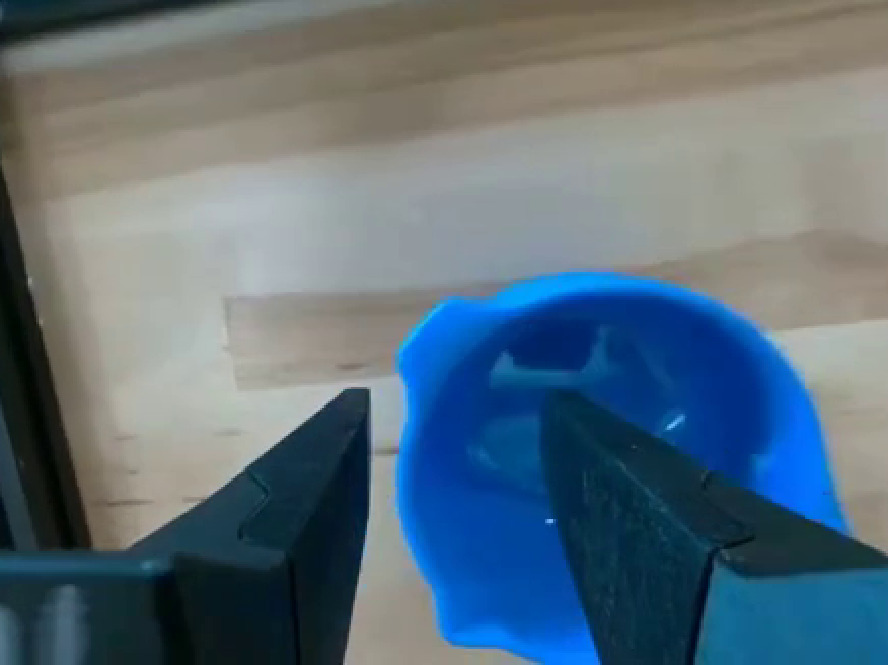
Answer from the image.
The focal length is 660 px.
Query: Is the gripper's aim off the cyan cup by no more than 0.051 metres? (yes/no)
Result: Yes.
Query: What forward advance puts the fingertips level with the cyan cup, in m? Number only.
Result: 0.025
